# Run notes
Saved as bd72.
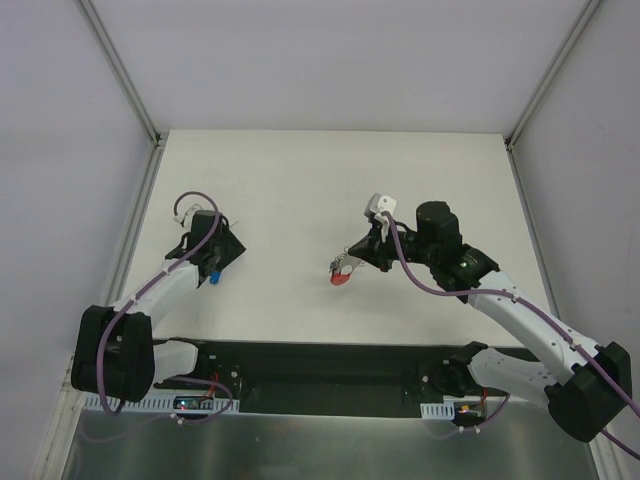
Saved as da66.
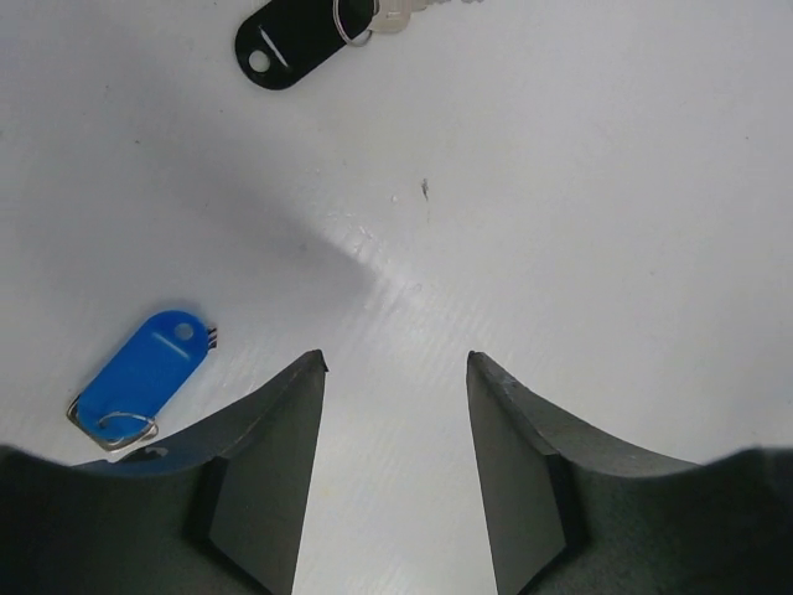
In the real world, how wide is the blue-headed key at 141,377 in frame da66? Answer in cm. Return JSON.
{"value_cm": 2.2}
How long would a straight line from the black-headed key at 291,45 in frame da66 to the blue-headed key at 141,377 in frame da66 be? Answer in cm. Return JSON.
{"value_cm": 11.4}
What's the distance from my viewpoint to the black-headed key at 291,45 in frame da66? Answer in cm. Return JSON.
{"value_cm": 14.6}
